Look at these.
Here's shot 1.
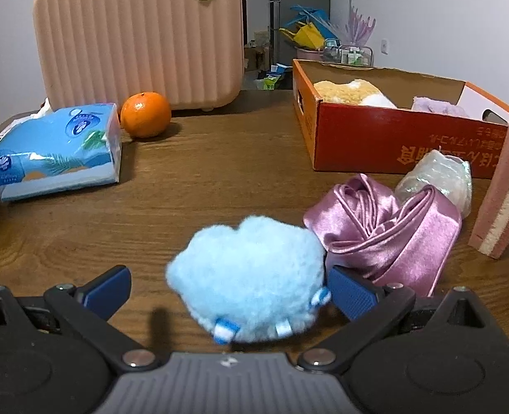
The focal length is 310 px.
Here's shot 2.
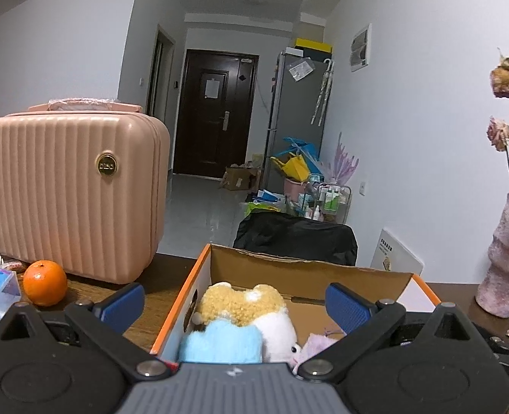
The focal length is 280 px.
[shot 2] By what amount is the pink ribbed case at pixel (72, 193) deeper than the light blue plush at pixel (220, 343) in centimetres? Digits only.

7

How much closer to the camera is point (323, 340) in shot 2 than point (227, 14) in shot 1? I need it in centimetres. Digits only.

10

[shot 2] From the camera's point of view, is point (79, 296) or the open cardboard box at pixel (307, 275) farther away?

open cardboard box at pixel (307, 275)

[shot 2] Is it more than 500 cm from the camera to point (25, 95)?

No

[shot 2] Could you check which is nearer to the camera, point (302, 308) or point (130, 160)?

point (130, 160)

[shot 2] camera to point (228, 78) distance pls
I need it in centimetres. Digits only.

429

